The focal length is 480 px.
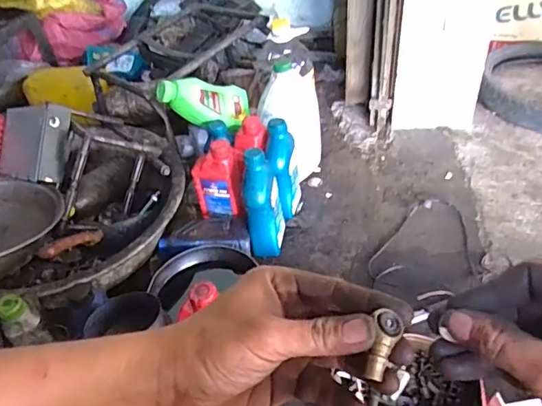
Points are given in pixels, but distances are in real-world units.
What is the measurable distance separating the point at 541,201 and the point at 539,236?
0.13m

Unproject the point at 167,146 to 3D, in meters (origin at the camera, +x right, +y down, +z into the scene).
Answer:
(-0.253, -0.136, 1.156)

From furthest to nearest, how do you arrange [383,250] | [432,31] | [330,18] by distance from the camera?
[330,18] → [432,31] → [383,250]

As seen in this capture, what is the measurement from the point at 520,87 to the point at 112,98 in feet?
4.14

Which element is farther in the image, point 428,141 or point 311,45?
point 311,45

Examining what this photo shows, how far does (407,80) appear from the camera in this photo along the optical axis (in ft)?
4.30

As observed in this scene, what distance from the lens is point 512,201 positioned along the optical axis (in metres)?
1.11

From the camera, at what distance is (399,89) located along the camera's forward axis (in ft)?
4.35

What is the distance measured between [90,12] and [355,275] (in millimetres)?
1321

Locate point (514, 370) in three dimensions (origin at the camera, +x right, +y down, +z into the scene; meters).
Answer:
(0.122, 0.084, 0.242)

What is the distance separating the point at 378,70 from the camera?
1288 millimetres

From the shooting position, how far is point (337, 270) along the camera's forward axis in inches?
40.19

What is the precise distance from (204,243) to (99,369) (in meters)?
0.75

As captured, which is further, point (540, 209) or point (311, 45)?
point (311, 45)

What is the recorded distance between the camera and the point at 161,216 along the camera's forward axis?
1.01 m

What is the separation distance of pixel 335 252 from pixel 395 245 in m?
0.13

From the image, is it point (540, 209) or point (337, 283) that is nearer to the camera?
point (337, 283)

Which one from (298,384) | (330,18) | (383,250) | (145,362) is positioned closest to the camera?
(145,362)

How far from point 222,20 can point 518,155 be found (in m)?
1.01

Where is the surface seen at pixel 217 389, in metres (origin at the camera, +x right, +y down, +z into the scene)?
(-0.031, 0.109, 0.277)

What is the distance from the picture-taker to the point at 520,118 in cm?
129.8

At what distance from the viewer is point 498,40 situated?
1.64 meters

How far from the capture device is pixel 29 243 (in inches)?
34.26
